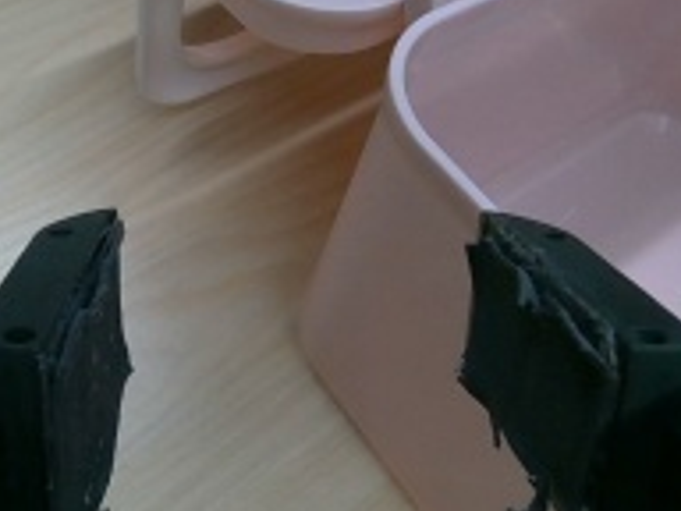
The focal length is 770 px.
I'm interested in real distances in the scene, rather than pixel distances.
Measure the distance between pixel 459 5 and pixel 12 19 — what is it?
21.0 cm

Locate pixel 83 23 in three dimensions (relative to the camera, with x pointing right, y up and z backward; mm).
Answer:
(-107, 97, -306)

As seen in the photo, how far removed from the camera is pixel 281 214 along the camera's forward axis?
283 mm

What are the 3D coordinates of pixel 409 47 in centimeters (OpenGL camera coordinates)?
(1.4, 4.2, -15.8)

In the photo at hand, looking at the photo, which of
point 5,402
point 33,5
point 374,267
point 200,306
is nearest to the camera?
point 5,402

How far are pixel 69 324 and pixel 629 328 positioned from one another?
2.19 inches

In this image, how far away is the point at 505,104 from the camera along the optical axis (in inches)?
9.43

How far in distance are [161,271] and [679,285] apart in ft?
0.63

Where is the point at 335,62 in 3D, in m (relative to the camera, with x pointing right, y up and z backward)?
(-0.003, 0.082, -0.325)

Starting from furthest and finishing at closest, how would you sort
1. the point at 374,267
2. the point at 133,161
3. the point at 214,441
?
the point at 133,161, the point at 214,441, the point at 374,267

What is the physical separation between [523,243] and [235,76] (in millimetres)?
220

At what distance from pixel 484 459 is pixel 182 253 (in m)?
0.12

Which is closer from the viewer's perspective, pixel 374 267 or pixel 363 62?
pixel 374 267

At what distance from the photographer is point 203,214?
0.902ft

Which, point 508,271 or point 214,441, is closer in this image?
point 508,271

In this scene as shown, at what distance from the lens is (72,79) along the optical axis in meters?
0.29

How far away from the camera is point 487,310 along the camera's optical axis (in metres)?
0.10

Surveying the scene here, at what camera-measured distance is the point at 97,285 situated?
3.36 inches

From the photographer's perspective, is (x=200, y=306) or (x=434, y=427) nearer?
(x=434, y=427)

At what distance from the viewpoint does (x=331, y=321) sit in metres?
0.22

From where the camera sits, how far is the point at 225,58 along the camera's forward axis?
0.28m

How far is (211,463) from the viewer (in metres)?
0.23
